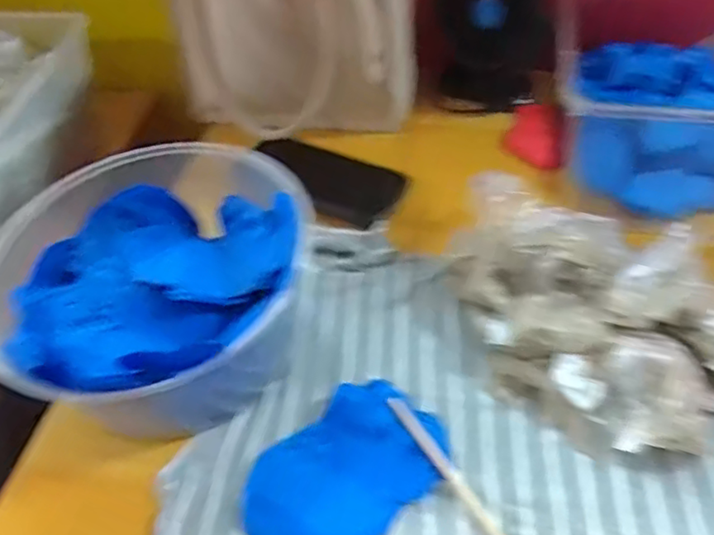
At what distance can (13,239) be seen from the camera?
44.8 centimetres

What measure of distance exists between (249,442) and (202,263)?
0.485 feet

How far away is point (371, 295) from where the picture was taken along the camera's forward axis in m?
0.514

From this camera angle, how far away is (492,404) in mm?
439

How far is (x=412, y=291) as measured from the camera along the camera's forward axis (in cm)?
51.1

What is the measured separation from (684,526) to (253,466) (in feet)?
0.879

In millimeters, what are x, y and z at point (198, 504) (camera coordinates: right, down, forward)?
(-101, 152, 402)

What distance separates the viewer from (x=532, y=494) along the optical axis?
40.0 cm

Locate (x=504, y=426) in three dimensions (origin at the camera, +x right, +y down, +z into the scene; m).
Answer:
(0.100, 0.108, 0.430)

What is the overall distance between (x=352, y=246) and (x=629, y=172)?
25.3cm

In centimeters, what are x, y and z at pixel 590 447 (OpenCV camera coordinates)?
(15.3, 11.9, 41.8)

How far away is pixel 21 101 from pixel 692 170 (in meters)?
0.603

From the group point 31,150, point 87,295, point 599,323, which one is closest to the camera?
point 599,323

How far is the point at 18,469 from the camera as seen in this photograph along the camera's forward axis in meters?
0.434

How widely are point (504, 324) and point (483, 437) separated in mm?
80

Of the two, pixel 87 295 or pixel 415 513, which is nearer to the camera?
pixel 415 513

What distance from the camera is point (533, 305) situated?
17.59 inches

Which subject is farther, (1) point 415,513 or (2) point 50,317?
(2) point 50,317

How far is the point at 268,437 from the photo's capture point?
1.433ft

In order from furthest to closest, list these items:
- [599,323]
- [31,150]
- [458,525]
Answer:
1. [31,150]
2. [599,323]
3. [458,525]

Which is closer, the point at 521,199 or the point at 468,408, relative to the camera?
the point at 468,408

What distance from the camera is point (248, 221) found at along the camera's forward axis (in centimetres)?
50.2

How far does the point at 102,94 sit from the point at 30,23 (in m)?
0.129
